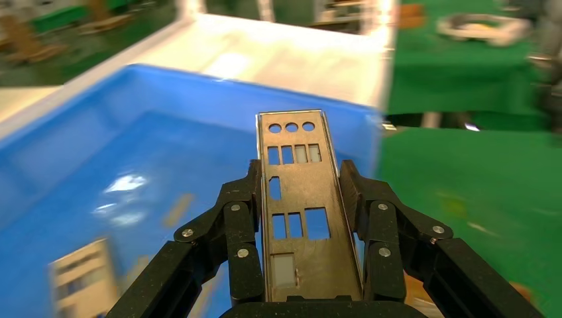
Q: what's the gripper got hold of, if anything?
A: a flat metal-looking plate with cutouts
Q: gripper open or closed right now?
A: closed on a part
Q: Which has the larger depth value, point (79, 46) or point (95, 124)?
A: point (79, 46)
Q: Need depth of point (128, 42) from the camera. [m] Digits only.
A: 2.563
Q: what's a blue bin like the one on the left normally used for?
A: It's used for storing or carrying loose parts.
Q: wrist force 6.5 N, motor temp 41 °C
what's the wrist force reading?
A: The wrist force reads 6.5 N.
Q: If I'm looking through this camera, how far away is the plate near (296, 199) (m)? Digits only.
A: 0.155
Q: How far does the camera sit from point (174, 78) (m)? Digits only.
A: 0.355
